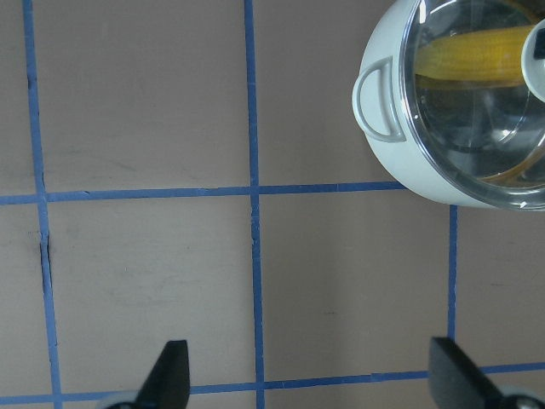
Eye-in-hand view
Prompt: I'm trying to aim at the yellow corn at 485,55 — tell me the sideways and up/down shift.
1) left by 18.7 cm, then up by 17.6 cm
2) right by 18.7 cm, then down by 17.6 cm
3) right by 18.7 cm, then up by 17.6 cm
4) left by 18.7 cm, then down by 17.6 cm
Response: 3)

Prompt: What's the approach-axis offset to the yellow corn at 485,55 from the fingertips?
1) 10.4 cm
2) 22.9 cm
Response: 2)

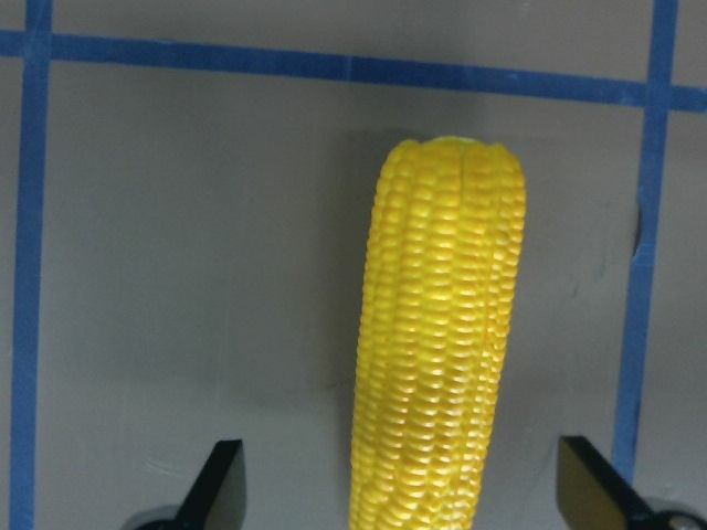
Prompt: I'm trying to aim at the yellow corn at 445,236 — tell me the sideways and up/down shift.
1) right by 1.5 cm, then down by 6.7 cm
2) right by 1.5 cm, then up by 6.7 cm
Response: 2)

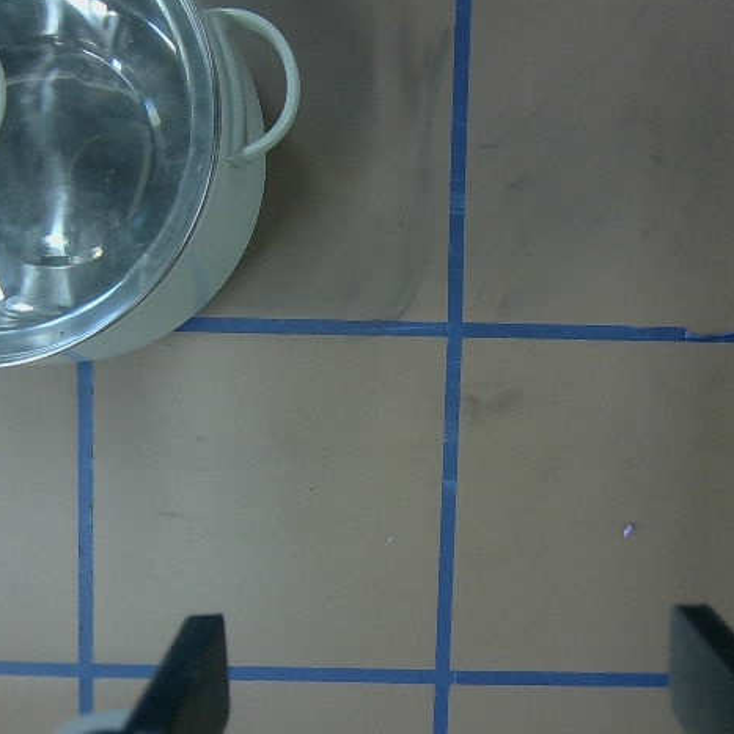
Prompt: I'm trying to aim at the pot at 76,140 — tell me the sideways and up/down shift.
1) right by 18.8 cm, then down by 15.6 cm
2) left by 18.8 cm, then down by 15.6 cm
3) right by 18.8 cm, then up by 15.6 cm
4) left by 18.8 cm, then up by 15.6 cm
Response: 4)

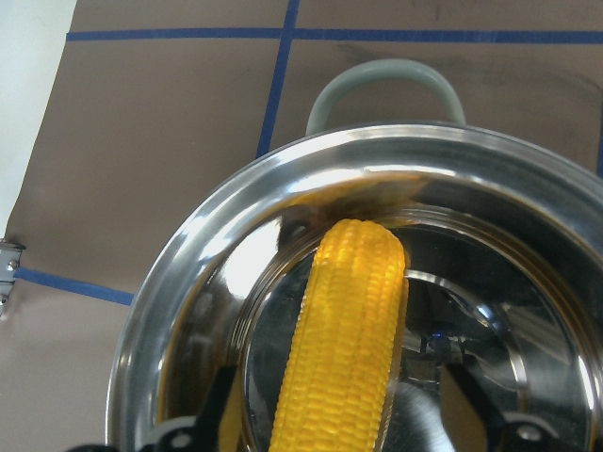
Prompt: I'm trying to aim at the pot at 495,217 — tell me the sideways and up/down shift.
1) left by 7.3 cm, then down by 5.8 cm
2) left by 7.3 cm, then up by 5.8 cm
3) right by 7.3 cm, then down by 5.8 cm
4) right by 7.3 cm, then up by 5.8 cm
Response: 4)

